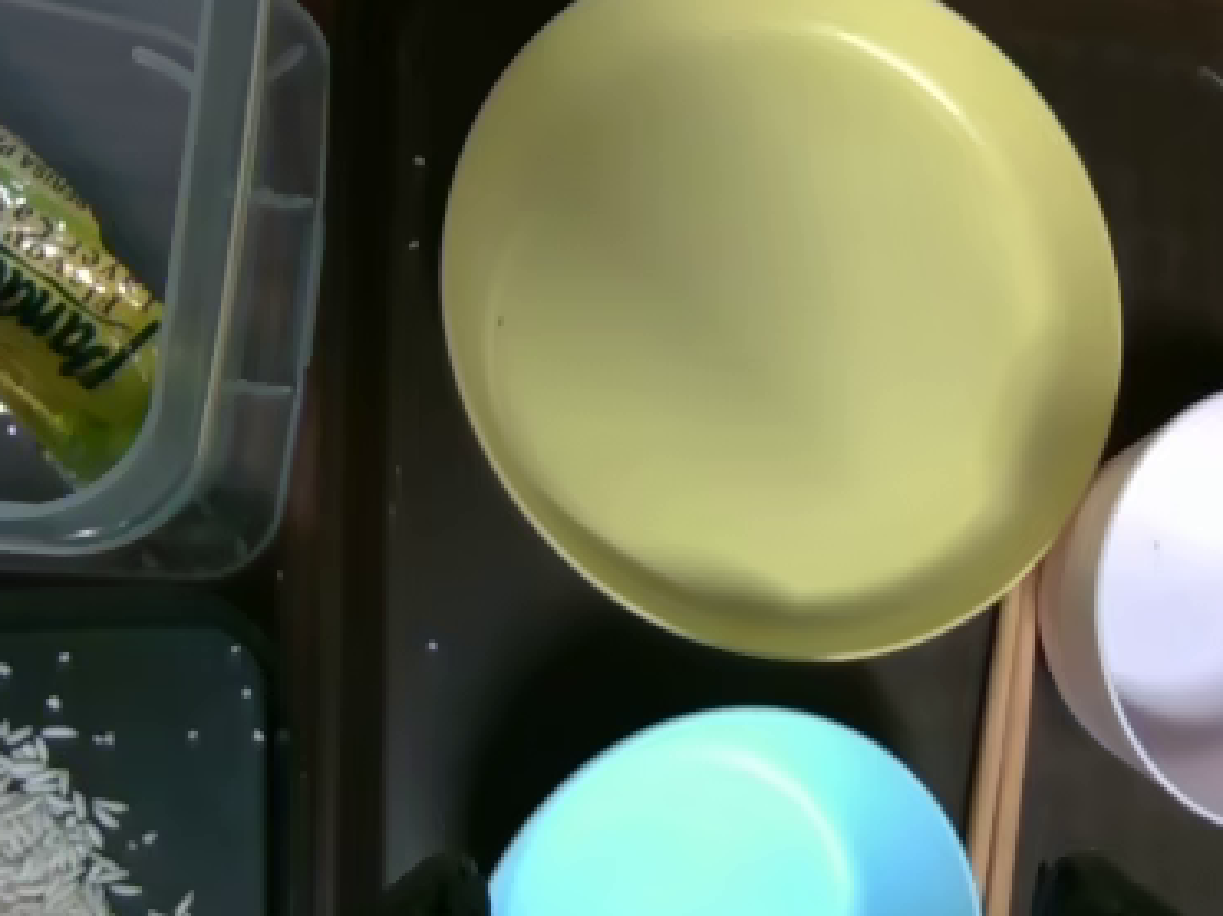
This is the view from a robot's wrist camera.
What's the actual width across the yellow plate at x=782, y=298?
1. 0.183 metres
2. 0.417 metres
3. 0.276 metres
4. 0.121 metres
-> 1
